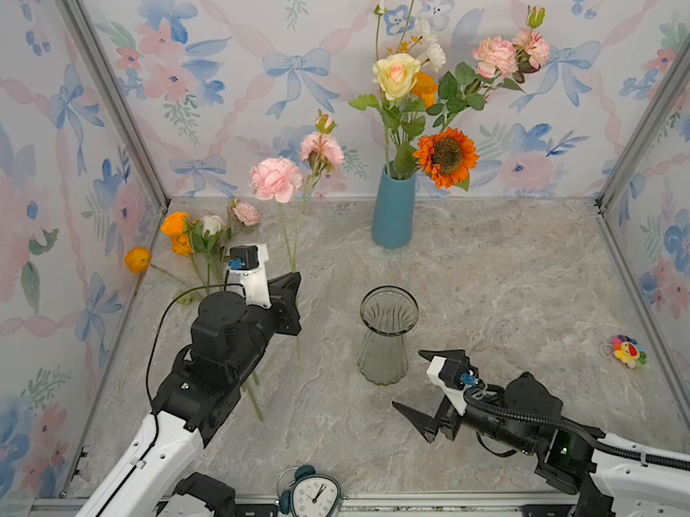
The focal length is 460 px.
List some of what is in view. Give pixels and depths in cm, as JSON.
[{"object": "clear glass vase", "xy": [383, 349], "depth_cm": 90.9}, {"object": "orange ranunculus flower bunch", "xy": [175, 225], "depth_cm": 111.6}, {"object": "teal ceramic vase", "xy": [393, 211], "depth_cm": 109.0}, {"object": "pink rose flower stem", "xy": [252, 217], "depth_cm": 114.7}, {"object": "black corrugated cable hose", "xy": [579, 429], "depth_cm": 52.0}, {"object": "teal alarm clock", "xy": [313, 499], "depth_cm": 75.2}]
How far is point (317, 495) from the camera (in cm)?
75.5
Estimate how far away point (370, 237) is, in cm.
115.5
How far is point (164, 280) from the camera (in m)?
1.074
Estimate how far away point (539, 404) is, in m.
0.586
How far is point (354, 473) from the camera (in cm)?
81.6
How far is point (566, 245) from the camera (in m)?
1.145
